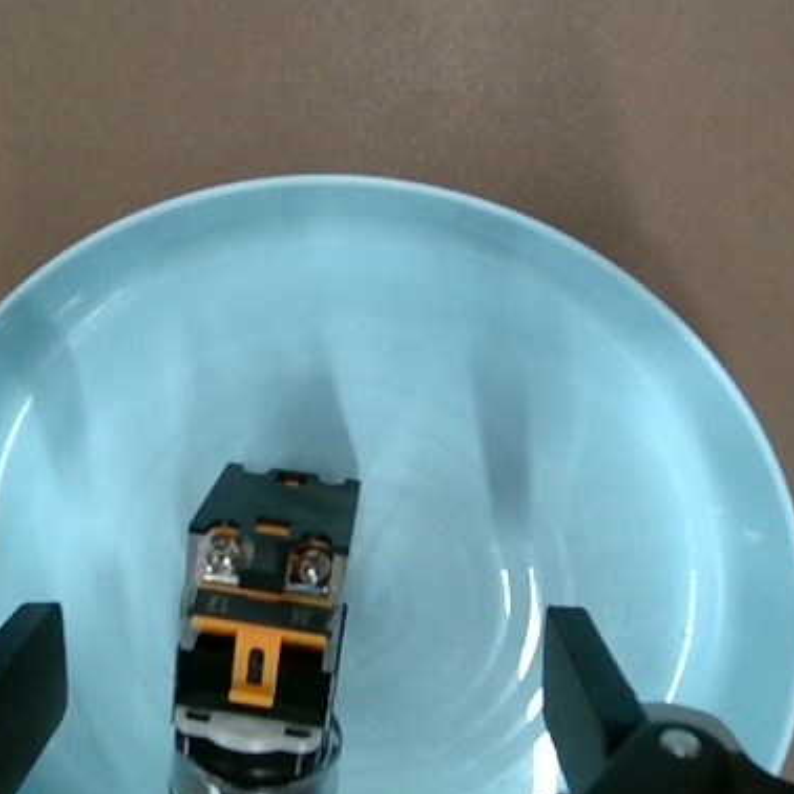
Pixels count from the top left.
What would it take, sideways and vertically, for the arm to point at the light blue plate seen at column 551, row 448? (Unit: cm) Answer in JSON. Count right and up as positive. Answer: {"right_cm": 5.1, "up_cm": 4.0}
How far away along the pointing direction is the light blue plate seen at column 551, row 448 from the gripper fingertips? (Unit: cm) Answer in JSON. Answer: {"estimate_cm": 0.9}
